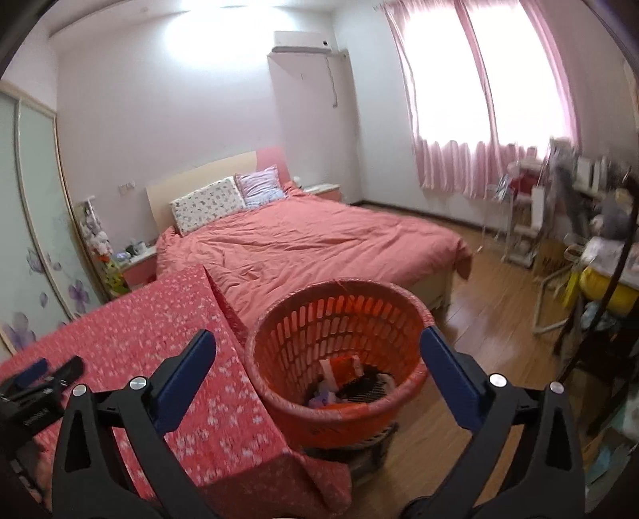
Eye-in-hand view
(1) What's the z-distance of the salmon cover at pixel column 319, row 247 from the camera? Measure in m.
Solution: The camera is 1.21 m from the salmon cover at pixel column 319, row 247.
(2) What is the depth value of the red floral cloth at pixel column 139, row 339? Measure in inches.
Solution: I'd estimate 14 in.
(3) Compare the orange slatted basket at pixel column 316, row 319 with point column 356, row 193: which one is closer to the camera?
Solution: The orange slatted basket at pixel column 316, row 319, it seems.
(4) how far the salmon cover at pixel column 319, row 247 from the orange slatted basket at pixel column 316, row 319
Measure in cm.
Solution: The distance is about 77 cm.
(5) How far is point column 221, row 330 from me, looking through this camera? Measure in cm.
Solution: I'd estimate 36 cm.
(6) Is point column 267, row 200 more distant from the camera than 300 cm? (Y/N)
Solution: N.
